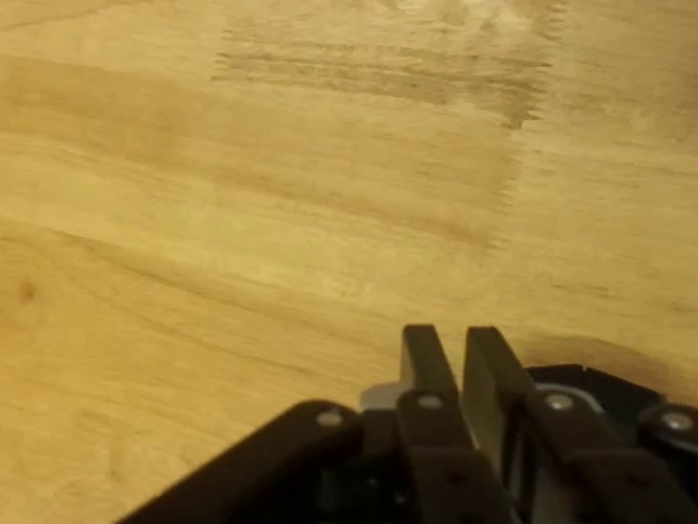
Q: Estimate how far from the lens the mouse at 612,395 is. Report lengths in cm.
A: about 24.0 cm
Q: Estimate how far from the lens the spot at pixel 432,89 is. Report lengths in cm.
A: about 27.7 cm
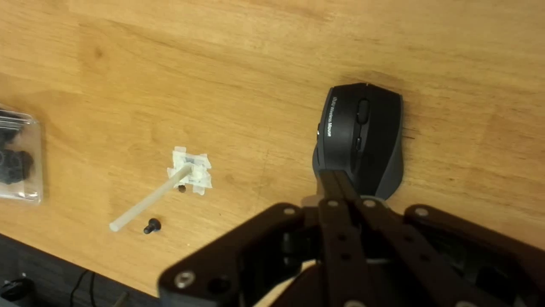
Q: Estimate how far from the lens the mouse at 362,136 is. Report lengths in cm.
A: about 22.8 cm
Q: Estimate how far from the lens the spot at pixel 199,234 is. Report lengths in cm.
A: about 33.5 cm
